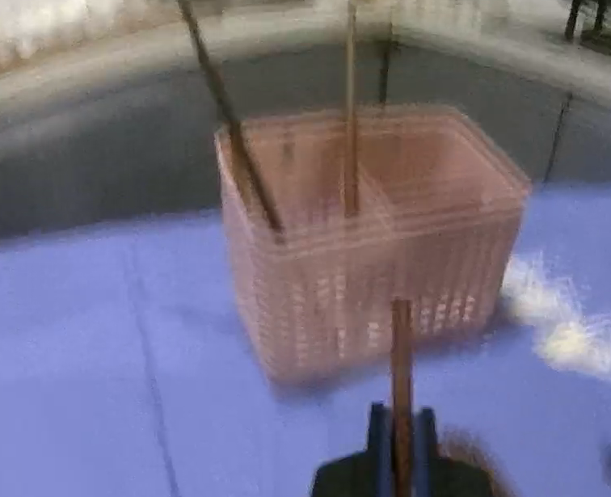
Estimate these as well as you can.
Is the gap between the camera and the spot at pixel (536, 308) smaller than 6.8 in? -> no
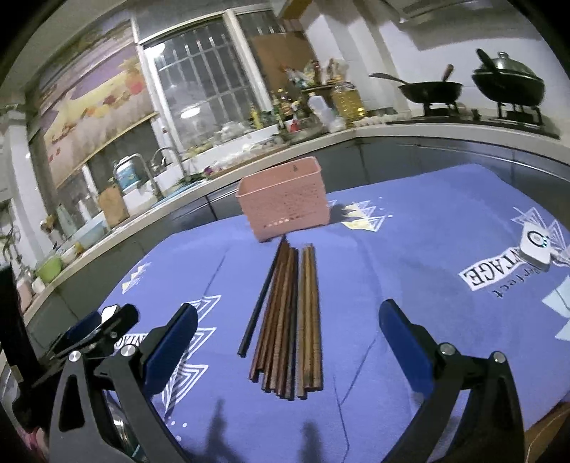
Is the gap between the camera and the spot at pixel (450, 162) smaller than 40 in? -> yes
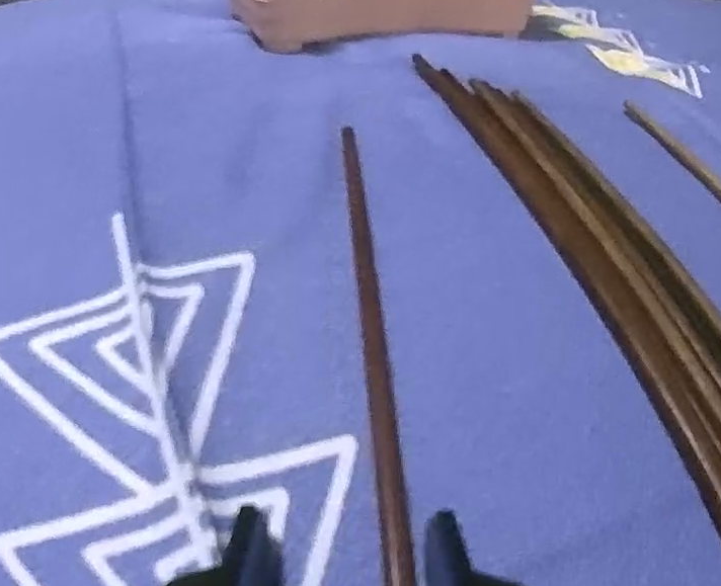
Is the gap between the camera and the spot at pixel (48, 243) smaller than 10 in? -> yes
